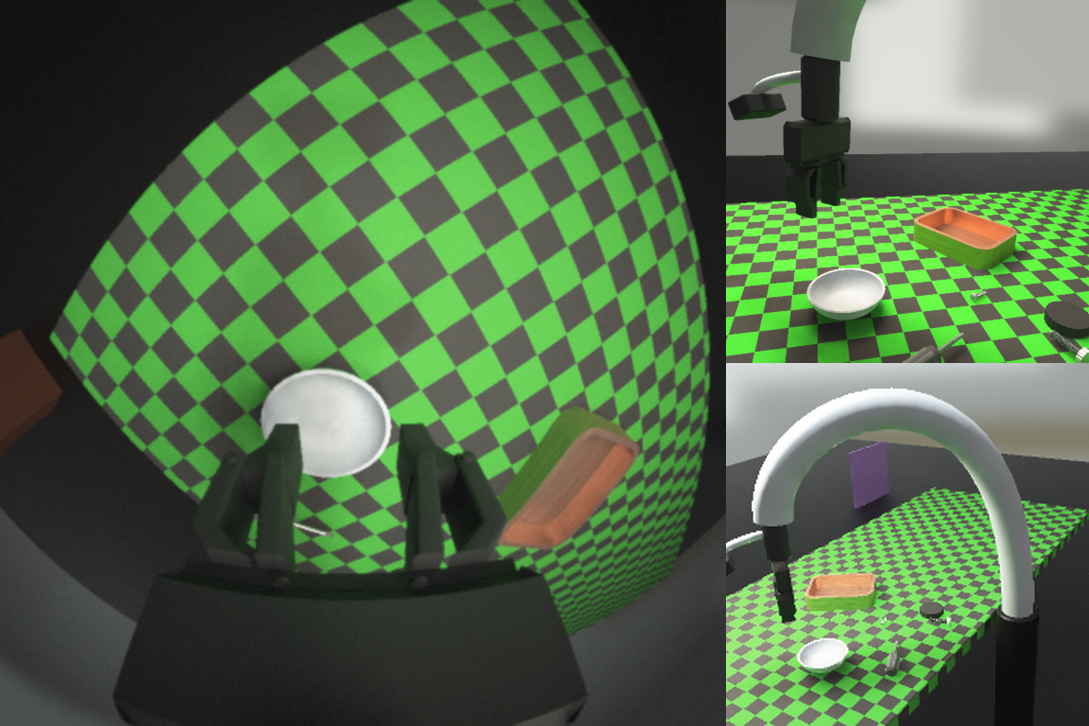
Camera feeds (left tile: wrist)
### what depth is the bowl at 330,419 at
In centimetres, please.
25.8

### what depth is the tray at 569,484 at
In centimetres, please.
30.1

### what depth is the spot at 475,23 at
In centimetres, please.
13.9

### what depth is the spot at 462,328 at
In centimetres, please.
23.4

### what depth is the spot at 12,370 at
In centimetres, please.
92.9

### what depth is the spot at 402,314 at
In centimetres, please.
23.0

